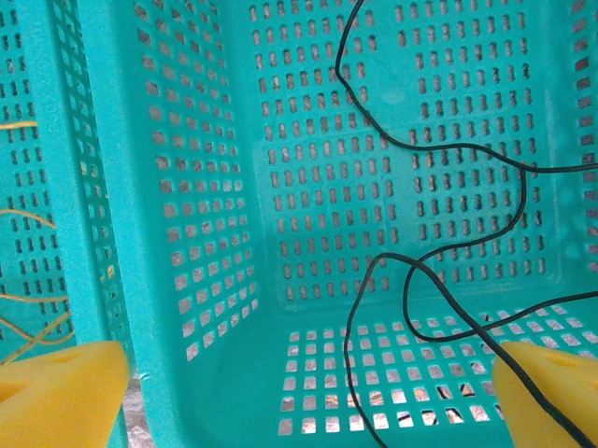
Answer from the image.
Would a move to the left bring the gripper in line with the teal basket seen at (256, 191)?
Yep

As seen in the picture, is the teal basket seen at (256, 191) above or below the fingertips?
In the picture, the teal basket seen at (256, 191) is above the fingertips.

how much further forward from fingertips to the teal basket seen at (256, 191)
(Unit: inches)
Depth-wise, along the approach, the teal basket seen at (256, 191) lies in front of the fingers by 6.0 in.

